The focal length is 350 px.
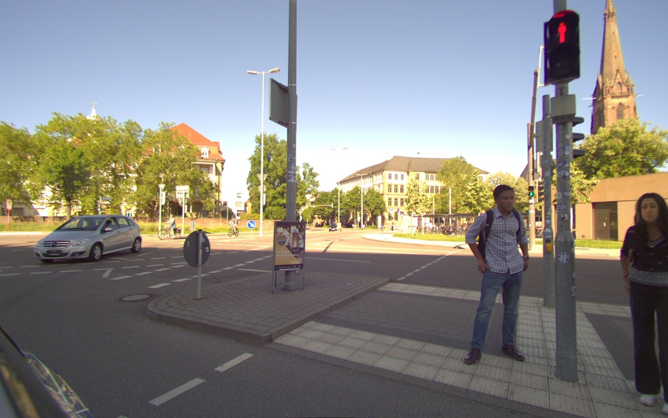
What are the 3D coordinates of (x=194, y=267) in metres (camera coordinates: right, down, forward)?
(-4.15, 1.80, 10.74)

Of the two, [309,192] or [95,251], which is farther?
[309,192]

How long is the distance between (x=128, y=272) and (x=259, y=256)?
4.68 metres

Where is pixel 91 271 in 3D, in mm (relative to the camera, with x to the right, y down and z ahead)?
(-6799, 1774, 9947)

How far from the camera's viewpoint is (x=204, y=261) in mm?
11992

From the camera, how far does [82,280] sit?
8387mm

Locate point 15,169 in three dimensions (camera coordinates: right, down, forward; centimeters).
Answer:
(-4741, -566, 5258)

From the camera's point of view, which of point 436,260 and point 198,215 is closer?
point 436,260

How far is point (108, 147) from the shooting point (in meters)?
55.4

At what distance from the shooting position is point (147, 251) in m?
15.7

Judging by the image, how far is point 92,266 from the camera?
10.9 m

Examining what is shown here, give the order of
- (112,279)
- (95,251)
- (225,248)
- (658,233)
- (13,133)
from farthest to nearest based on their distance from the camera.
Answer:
(13,133) > (225,248) > (95,251) > (112,279) > (658,233)

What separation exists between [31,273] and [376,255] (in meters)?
10.8

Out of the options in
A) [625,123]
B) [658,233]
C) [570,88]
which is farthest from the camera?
[625,123]

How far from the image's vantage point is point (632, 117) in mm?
64297

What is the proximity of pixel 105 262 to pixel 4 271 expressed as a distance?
8.43ft

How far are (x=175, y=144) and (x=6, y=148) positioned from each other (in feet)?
81.4

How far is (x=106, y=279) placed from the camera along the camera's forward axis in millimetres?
8533

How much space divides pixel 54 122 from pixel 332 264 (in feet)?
204

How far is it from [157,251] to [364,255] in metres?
9.38

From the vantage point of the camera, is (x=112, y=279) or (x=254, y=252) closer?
(x=112, y=279)

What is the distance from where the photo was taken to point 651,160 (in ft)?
195

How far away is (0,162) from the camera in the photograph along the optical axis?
51483 millimetres
